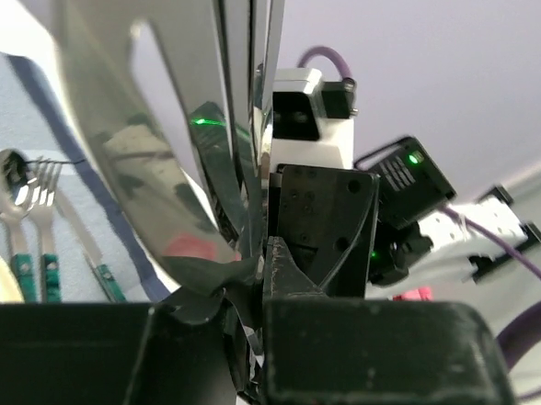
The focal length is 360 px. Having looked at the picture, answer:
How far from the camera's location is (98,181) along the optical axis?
0.42 metres

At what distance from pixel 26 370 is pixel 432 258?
1.499 feet

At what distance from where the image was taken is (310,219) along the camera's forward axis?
0.695 ft

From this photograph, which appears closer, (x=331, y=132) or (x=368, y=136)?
(x=331, y=132)

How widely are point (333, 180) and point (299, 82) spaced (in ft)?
0.20

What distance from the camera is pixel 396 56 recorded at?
596 millimetres

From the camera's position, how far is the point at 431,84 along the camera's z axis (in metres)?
0.62

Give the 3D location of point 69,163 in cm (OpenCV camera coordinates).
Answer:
(-22.1, -4.3, 39.6)

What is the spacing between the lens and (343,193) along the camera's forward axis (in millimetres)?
204

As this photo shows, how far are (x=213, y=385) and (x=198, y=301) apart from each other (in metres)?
0.02

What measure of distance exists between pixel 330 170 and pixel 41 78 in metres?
0.40

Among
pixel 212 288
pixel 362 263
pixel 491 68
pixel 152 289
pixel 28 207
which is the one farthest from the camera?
pixel 491 68

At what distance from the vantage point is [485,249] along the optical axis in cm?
44.1

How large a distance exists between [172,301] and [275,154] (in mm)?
176

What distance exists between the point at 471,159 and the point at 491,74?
16.4 cm

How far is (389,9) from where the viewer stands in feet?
1.83

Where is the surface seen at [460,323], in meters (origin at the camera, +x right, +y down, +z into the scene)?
(0.017, 0.011, 0.032)

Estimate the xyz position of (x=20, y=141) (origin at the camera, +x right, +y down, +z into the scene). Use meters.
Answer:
(-0.247, -0.060, 0.355)

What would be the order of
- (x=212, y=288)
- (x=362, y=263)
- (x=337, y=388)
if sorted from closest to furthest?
(x=337, y=388)
(x=212, y=288)
(x=362, y=263)

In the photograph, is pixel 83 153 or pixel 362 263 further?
pixel 83 153

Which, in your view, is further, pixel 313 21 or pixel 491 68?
pixel 491 68

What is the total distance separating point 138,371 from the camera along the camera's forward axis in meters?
0.04

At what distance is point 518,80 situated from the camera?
621mm
